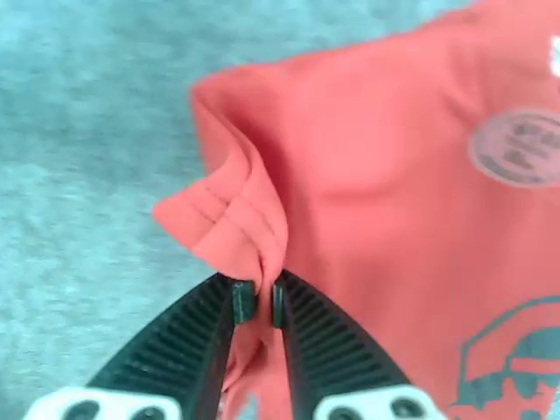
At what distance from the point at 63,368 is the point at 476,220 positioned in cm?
20.7

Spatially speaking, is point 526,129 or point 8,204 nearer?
point 526,129

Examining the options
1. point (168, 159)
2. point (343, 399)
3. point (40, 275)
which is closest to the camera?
point (343, 399)

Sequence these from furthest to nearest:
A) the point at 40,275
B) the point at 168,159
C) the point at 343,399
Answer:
1. the point at 40,275
2. the point at 168,159
3. the point at 343,399

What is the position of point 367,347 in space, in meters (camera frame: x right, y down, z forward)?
(0.018, 0.032, 0.092)

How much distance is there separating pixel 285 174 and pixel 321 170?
13 millimetres

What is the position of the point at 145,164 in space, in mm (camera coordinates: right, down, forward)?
(-55, -18, 150)

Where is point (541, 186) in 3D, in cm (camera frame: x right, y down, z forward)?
(9.0, -0.8, 14.2)

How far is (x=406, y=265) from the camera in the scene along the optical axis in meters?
0.160

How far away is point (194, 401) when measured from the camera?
77 mm

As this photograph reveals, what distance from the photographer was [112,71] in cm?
13.5

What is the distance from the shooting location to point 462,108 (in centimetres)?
13.2

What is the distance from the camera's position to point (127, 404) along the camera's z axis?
70 mm

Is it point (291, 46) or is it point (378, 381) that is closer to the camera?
point (378, 381)

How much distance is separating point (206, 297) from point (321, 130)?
67 mm

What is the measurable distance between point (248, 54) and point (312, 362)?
0.098m

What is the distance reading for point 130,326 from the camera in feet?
0.613

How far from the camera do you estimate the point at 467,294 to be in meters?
0.164

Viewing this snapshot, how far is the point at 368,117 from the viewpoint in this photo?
0.134 metres

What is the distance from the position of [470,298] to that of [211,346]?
0.388 feet

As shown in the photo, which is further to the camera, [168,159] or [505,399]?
[505,399]

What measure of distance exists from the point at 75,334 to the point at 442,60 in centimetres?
19.5

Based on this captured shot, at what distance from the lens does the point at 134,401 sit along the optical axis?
7.1 centimetres
